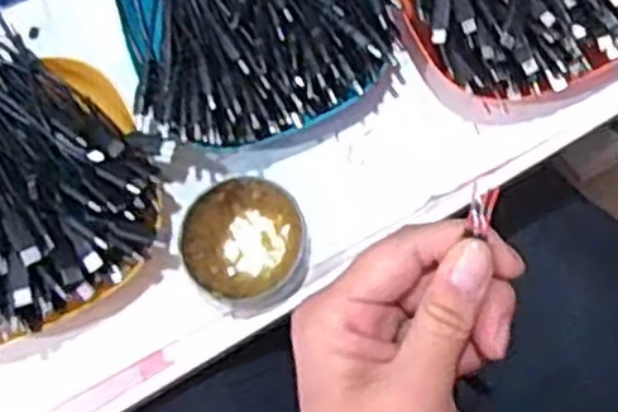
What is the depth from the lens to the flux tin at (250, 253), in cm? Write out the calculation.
Opposite edges: (243, 175), (243, 314)
Real span parallel to the image plane ≈ 7.2 cm
Apparent span = 314 - 175 = 139 px
Focal length ≈ 860 px
Depth = focal length · real span / apparent span = 860 · 7.2 / 139 = 44.5 cm
